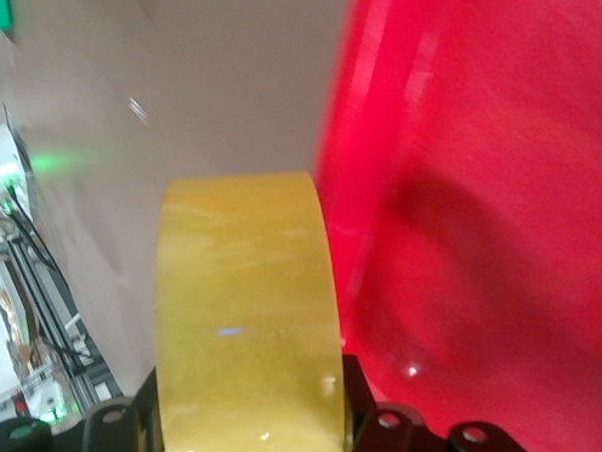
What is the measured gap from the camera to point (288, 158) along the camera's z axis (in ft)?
0.96

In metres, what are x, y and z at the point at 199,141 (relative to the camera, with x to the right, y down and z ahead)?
(-0.082, -0.068, 0.376)

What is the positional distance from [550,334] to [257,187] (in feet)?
0.43

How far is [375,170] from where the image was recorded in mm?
230

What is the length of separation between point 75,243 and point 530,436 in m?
0.83

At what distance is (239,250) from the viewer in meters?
0.13

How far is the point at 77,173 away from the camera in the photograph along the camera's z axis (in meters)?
0.71

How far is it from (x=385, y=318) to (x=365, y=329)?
2.0cm

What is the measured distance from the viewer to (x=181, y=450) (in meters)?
0.12

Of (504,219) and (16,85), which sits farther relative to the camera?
(16,85)

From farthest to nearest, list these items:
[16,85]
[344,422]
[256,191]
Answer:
[16,85] → [256,191] → [344,422]

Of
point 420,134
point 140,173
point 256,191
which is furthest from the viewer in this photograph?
point 140,173

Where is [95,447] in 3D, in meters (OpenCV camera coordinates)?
(-0.046, 0.049, 0.106)

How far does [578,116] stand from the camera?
0.519 feet

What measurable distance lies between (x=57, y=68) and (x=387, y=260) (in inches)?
23.79

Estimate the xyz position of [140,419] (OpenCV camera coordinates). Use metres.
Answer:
(-0.041, 0.050, 0.121)

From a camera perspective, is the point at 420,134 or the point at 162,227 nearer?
the point at 162,227

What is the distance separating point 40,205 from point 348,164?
103.3 cm

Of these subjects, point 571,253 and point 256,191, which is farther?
point 571,253

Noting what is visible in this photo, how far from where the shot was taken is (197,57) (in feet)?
1.13

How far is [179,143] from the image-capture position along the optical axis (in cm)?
40.8

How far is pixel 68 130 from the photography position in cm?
68.7

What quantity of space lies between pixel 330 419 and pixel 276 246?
48mm
